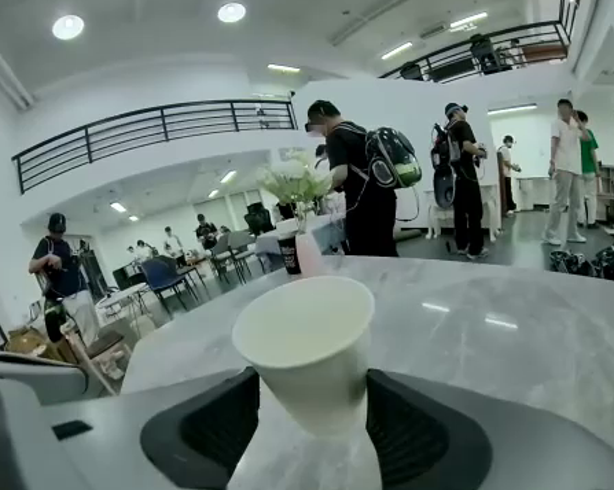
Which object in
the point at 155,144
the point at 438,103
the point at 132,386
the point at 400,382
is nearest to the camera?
the point at 400,382

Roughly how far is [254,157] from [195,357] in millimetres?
4974

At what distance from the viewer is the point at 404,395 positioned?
5.8 centimetres

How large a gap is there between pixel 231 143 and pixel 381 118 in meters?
2.913

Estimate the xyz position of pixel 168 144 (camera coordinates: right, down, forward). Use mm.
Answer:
(-2589, -1945, 3389)

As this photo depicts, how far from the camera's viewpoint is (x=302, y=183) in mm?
456

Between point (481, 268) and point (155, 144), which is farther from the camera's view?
point (155, 144)

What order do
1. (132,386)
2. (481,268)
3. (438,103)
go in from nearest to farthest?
(132,386)
(481,268)
(438,103)

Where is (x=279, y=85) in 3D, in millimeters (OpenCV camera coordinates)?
(-724, -4186, 4832)

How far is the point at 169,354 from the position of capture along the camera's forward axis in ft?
1.069

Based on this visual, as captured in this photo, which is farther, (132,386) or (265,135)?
(265,135)

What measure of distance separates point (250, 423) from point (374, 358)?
19.4cm

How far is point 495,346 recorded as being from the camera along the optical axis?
0.564 feet

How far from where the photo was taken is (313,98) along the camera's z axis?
413.2cm

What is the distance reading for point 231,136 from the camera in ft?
13.258

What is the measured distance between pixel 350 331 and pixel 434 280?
37.0 cm

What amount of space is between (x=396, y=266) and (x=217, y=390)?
1.575ft

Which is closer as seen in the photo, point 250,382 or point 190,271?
point 250,382

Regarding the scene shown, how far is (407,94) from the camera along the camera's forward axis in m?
2.839

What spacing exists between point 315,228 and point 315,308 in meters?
1.298

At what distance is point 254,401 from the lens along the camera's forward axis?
7.9 centimetres

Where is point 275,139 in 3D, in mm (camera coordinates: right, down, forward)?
(-724, -2441, 4577)

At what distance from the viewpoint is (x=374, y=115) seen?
3311mm
